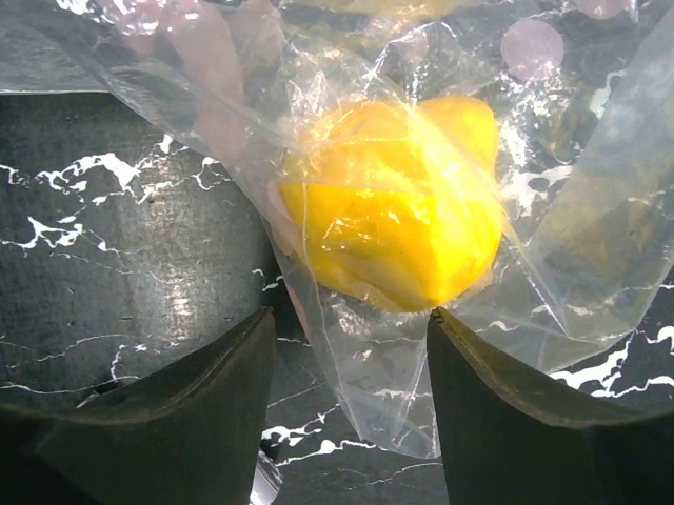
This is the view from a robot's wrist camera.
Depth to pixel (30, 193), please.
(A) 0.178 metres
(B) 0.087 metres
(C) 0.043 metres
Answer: (A)
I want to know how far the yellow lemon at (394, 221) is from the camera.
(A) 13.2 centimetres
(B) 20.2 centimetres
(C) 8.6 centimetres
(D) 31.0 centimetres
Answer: (A)
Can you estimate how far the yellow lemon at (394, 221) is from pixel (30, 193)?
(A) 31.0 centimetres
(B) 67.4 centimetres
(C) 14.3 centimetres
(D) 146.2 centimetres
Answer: (C)
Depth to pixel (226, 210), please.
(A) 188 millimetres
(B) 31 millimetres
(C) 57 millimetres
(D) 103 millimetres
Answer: (A)
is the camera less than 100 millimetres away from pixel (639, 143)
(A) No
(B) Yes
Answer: (A)
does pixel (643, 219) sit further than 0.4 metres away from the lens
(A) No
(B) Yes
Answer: (A)
